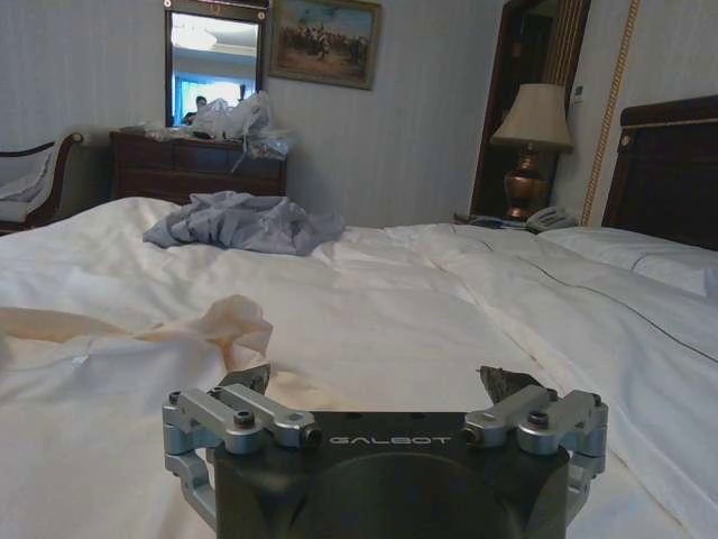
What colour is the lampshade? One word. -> Beige
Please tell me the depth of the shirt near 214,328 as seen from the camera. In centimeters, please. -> 49cm
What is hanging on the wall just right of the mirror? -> A framed painting
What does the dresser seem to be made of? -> It seems to be made of dark wood.
